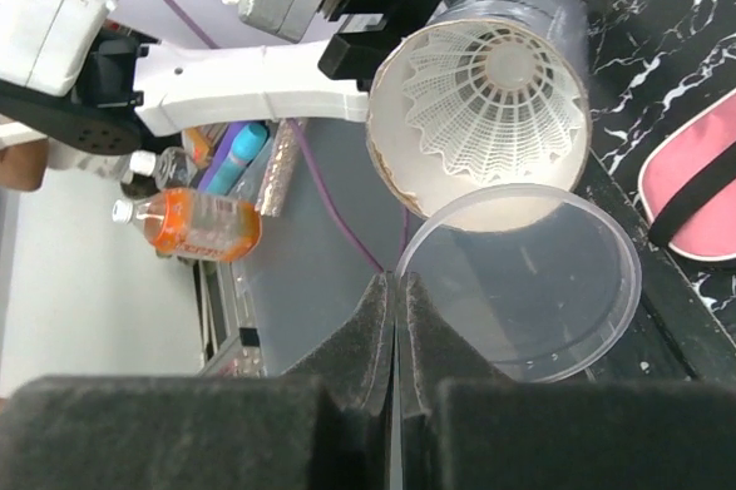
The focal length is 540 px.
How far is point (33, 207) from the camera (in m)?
2.359
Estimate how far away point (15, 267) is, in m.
2.170
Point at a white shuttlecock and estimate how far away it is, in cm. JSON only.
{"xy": [490, 89], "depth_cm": 18.2}
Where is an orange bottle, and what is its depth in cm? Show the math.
Location: (198, 224)
Edges: (113, 206), (259, 239)
Apparent size = √((259 - 113)² + (239 - 206)²) = 150 px
True size ≈ 20.5 cm
Distance = focal length × true size / apparent size = 540 × 20.5 / 150 = 73.8 cm
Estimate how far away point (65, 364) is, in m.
2.106
